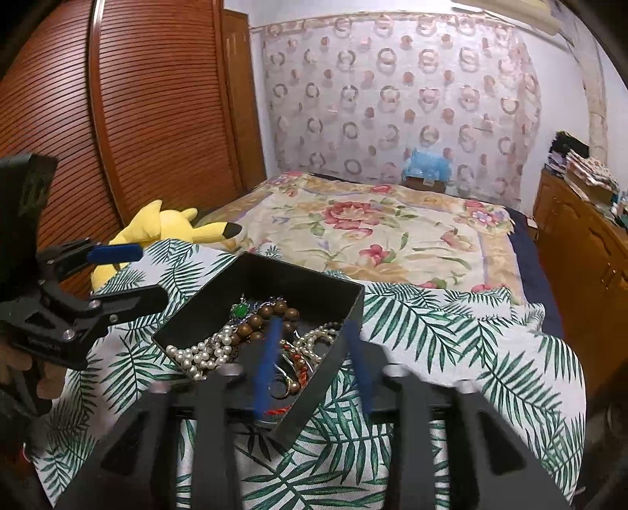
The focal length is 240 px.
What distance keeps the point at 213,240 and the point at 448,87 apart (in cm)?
183.5

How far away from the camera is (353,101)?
1.573 meters

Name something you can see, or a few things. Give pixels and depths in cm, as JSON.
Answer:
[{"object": "slatted wooden wardrobe", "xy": [137, 118], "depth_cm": 64.4}]

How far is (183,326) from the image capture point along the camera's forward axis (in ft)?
0.609

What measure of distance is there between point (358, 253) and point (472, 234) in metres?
0.526

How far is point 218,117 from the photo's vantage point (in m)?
1.025

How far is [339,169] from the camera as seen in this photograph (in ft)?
6.516

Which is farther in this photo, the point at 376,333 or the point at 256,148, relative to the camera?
the point at 256,148

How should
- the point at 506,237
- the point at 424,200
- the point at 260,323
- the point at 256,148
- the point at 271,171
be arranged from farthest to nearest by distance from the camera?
the point at 271,171 > the point at 256,148 > the point at 424,200 > the point at 506,237 > the point at 260,323

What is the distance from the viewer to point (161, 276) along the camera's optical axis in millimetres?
316

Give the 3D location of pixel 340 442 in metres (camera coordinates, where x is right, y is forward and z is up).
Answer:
(0.020, 0.138, -0.127)

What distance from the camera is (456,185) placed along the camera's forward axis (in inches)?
62.38

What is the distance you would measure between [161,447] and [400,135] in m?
2.013

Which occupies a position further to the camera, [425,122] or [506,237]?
[425,122]

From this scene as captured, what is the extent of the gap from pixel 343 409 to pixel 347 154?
2024 millimetres

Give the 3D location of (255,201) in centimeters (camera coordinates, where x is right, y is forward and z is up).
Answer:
(-27.9, 113.8, 31.2)

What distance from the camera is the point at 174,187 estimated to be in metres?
0.930

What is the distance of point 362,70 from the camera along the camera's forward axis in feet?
4.541
